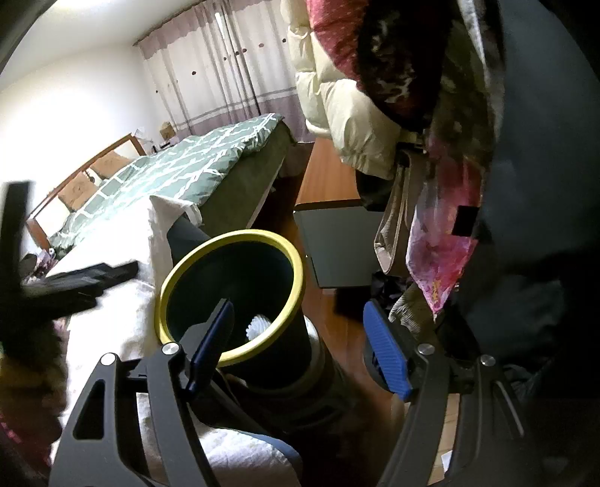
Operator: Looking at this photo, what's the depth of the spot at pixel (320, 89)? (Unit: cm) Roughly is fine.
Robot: 27 centimeters
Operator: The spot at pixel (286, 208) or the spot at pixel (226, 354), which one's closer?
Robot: the spot at pixel (226, 354)
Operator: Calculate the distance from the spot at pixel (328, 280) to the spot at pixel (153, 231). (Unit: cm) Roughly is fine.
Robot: 61 centimeters
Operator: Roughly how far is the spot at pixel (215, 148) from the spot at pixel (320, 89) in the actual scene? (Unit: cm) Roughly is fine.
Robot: 145 centimeters
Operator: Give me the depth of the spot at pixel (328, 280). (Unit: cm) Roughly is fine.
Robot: 83 centimeters
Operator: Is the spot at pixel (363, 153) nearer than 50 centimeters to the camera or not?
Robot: yes
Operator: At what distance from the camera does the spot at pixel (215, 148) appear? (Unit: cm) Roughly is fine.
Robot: 148 centimeters
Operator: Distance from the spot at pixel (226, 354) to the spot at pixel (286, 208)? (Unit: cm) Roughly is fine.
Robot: 163 centimeters
